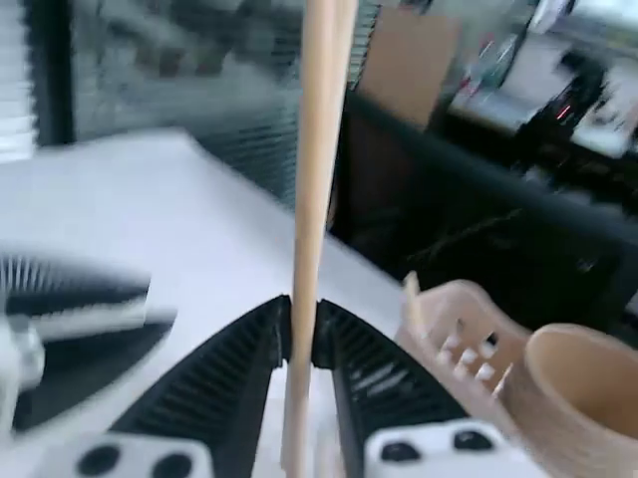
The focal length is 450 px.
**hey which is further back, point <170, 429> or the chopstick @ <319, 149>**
The chopstick @ <319, 149>.

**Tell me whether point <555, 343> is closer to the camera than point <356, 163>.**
Yes.

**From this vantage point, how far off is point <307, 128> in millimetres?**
107 millimetres.

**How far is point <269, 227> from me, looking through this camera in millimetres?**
607 millimetres.

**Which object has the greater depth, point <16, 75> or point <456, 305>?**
Point <16, 75>.

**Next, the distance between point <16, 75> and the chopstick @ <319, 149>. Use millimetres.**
655 millimetres.

